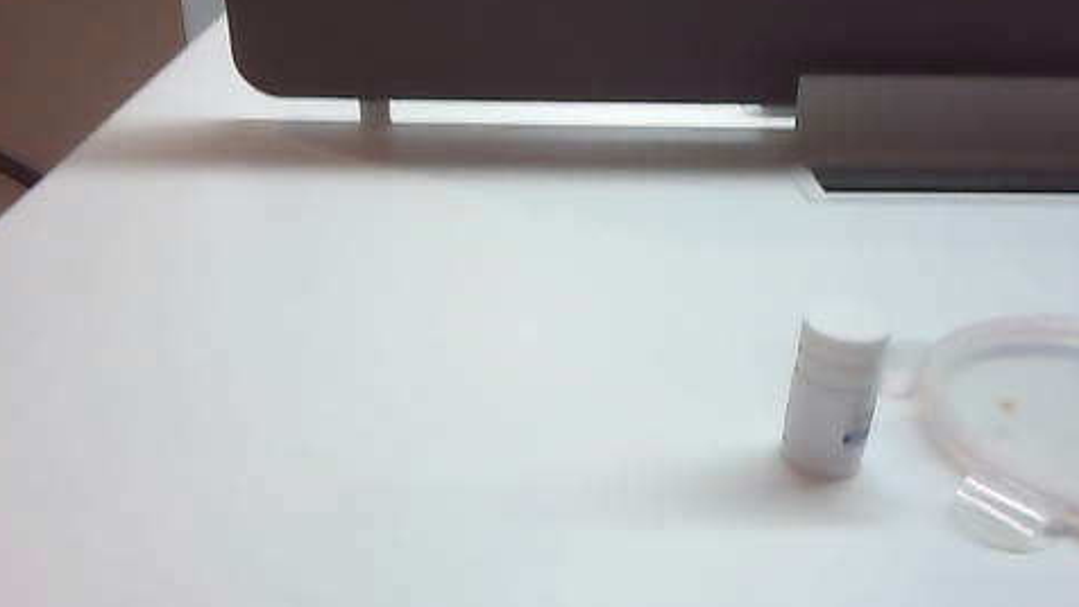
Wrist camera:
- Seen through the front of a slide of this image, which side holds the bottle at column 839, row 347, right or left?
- Right.
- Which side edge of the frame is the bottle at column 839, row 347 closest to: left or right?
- Right.
